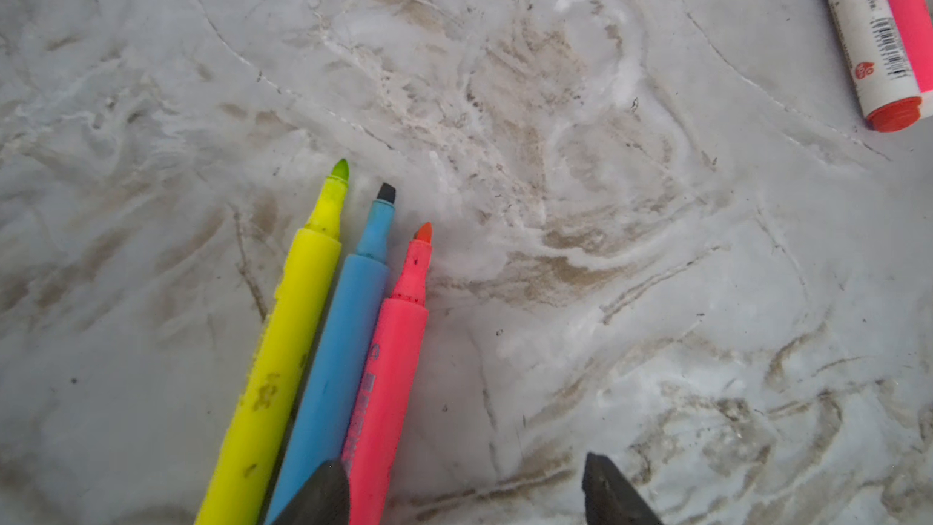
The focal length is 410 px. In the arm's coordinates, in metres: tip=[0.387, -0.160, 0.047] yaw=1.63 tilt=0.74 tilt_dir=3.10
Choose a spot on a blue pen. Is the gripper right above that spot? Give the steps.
Blue pen: pixel (338, 363)
Spot straight below the gripper: (456, 457)
Error right in the picture ~ -0.036 m
Error up in the picture ~ 0.026 m
Picture right, in the arm's axes = (cos(yaw), sin(yaw)) = (cos(1.63), sin(1.63)) = (-0.059, 0.998)
Picture up, in the arm's axes = (-sin(yaw), cos(yaw)) = (-0.998, -0.059)
Move = error right * picture right + error up * picture up = -0.036 * (-0.059, 0.998) + 0.026 * (-0.998, -0.059) = (-0.024, -0.037) m
Target = tip + move = (0.387, -0.160) + (-0.024, -0.037) = (0.363, -0.197) m
Distance to move = sqrt((-0.024)**2 + (-0.037)**2) = 0.044 m
Lined up (within 0.02 m)? 0.044 >= 0.02, so no
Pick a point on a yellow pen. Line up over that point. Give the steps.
Yellow pen: pixel (232, 502)
Spot straight below the gripper: (456, 457)
Error right in the picture ~ -0.062 m
Error up in the picture ~ -0.007 m
Picture right, in the arm's axes = (cos(yaw), sin(yaw)) = (cos(1.63), sin(1.63)) = (-0.059, 0.998)
Picture up, in the arm's axes = (-sin(yaw), cos(yaw)) = (-0.998, -0.059)
Move = error right * picture right + error up * picture up = -0.062 * (-0.059, 0.998) + (-0.007) * (-0.998, -0.059) = (0.011, -0.061) m
Target = tip + move = (0.387, -0.160) + (0.011, -0.061) = (0.398, -0.221) m
Distance to move = sqrt(0.011**2 + (-0.061)**2) = 0.062 m
Lined up before the move (within 0.02 m)? 0.062 >= 0.02, so no
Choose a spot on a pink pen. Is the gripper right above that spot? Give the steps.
Pink pen: pixel (394, 350)
Spot straight below the gripper: (456, 457)
Error right in the picture ~ -0.020 m
Error up in the picture ~ 0.030 m
Picture right, in the arm's axes = (cos(yaw), sin(yaw)) = (cos(1.63), sin(1.63)) = (-0.059, 0.998)
Picture up, in the arm's axes = (-sin(yaw), cos(yaw)) = (-0.998, -0.059)
Move = error right * picture right + error up * picture up = -0.020 * (-0.059, 0.998) + 0.030 * (-0.998, -0.059) = (-0.029, -0.022) m
Target = tip + move = (0.387, -0.160) + (-0.029, -0.022) = (0.358, -0.182) m
Distance to move = sqrt((-0.029)**2 + (-0.022)**2) = 0.036 m
Lined up (within 0.02 m)? 0.036 >= 0.02, so no
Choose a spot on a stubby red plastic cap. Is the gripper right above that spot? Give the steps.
Stubby red plastic cap: pixel (890, 118)
Spot straight below the gripper: (456, 457)
Error right in the picture ~ 0.172 m
Error up in the picture ~ 0.113 m
Picture right, in the arm's axes = (cos(yaw), sin(yaw)) = (cos(1.63), sin(1.63)) = (-0.059, 0.998)
Picture up, in the arm's axes = (-sin(yaw), cos(yaw)) = (-0.998, -0.059)
Move = error right * picture right + error up * picture up = 0.172 * (-0.059, 0.998) + 0.113 * (-0.998, -0.059) = (-0.123, 0.165) m
Target = tip + move = (0.387, -0.160) + (-0.123, 0.165) = (0.264, 0.005) m
Distance to move = sqrt((-0.123)**2 + 0.165**2) = 0.206 m
Lined up (within 0.02 m)? 0.206 >= 0.02, so no
